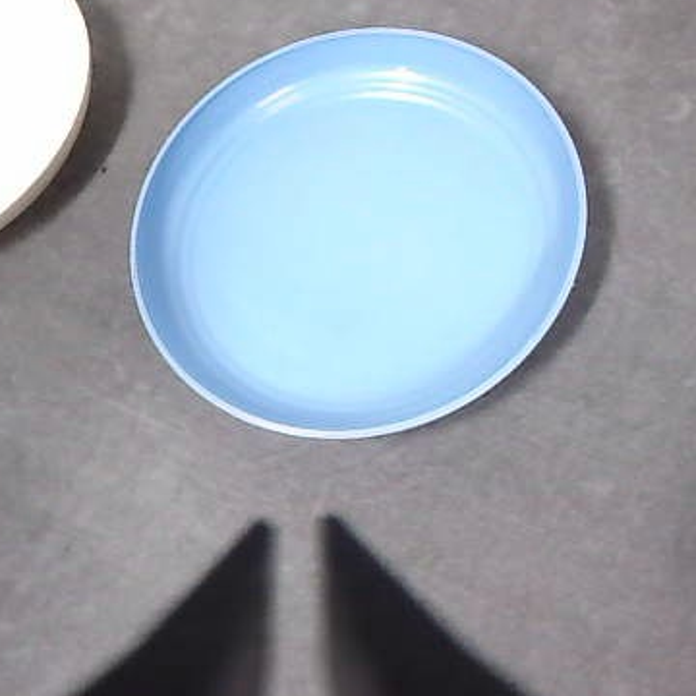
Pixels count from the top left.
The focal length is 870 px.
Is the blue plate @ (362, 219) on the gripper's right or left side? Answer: Right.
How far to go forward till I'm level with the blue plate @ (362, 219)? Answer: 29.0 cm.
